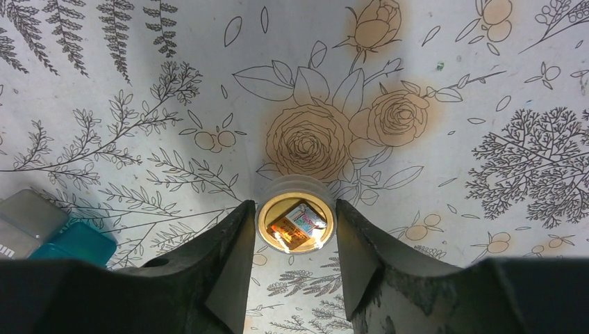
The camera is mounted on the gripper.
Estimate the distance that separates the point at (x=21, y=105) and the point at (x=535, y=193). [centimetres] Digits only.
24.6

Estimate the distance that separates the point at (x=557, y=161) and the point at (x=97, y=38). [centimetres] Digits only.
20.9

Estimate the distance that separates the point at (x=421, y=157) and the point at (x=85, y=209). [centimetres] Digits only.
17.6

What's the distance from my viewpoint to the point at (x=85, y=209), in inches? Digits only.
6.3

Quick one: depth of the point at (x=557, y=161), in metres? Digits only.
0.140

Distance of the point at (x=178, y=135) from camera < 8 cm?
No.

